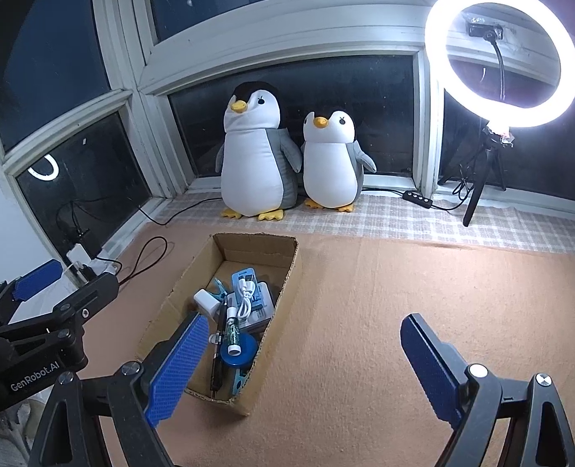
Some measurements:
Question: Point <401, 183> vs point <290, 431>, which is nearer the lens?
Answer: Point <290, 431>

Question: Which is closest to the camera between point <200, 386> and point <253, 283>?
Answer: Point <200, 386>

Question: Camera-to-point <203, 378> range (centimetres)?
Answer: About 30.0 centimetres

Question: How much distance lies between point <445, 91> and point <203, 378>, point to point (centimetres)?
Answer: About 64.3 centimetres

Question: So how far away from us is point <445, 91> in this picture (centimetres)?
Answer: About 38.4 centimetres

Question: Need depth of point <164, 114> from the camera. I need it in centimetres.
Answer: About 63.6 centimetres

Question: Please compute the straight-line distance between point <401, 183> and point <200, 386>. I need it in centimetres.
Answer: About 57.0 centimetres

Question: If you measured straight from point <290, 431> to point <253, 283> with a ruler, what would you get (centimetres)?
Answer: About 21.0 centimetres

